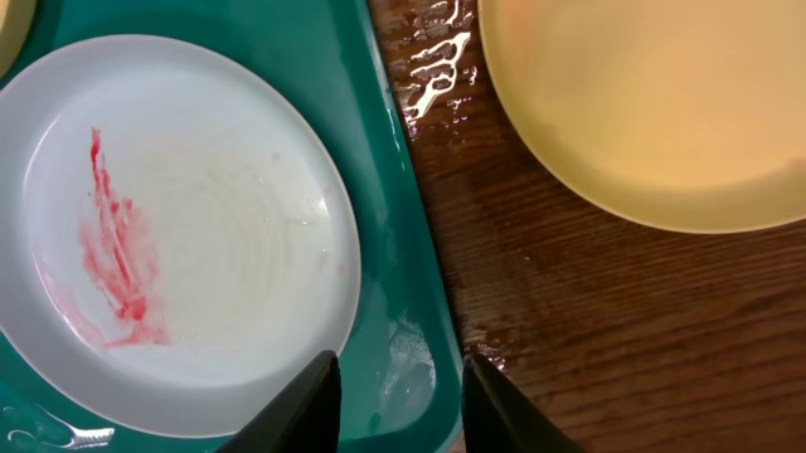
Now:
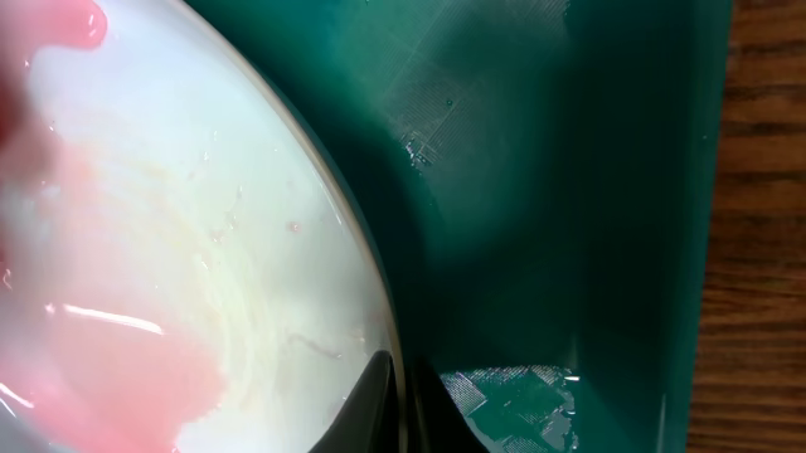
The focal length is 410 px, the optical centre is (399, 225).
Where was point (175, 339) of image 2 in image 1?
[179, 259]
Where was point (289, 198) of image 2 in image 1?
[237, 158]
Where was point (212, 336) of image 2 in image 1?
[201, 250]
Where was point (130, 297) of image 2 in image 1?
[149, 239]
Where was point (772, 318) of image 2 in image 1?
[456, 167]
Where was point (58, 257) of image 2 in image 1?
[101, 225]
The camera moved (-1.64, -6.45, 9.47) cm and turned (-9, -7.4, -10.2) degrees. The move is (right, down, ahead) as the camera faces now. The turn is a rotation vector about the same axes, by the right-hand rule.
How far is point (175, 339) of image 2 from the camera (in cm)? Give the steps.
Same point in image 1: (179, 259)
Lens distortion: small
With the camera's turn undone = (179, 259) rotated by (9, 7.4, 10.2) degrees = (245, 162)
Parallax in y = 162 - 339 = -177 px
Pixels from centre = 162 - 225 = -63 px
Depth = (focal length * move down - pixels from centre * move ahead) / parallax = (410 * (-6.45) - (-63) * 9.47) / (-177) = (-2644.5 - (-596.61)) / (-177) = -2047.89 / (-177) = 11.6 cm
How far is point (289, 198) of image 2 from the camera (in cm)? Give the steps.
Same point in image 1: (237, 158)
Lens distortion: small
With the camera's turn undone = (237, 158) rotated by (9, 7.4, 10.2) degrees = (310, 70)
Parallax in y = 70 - 198 = -128 px
Pixels from centre = 70 - 225 = -155 px
Depth = (focal length * move down - pixels from centre * move ahead) / parallax = (410 * (-6.45) - (-155) * 9.47) / (-128) = (-2644.5 - (-1467.85)) / (-128) = -1176.65 / (-128) = 9.2 cm
